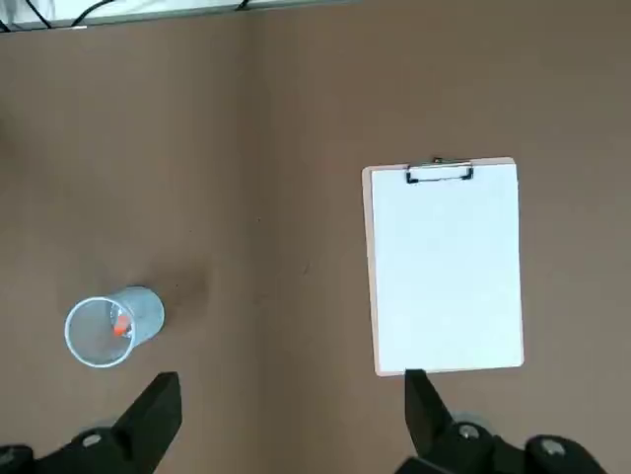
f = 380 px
**Question:** So how long's the clipboard near <441, 216>?
**Answer:** 31.8 cm

**Question:** How far away does the clipboard near <441, 216> sit from the point where this was shot?
**Answer:** 56.1 cm

**Question:** How wide should I open the fingers to get around the clipboard near <441, 216>?
**Answer:** 22.6 cm

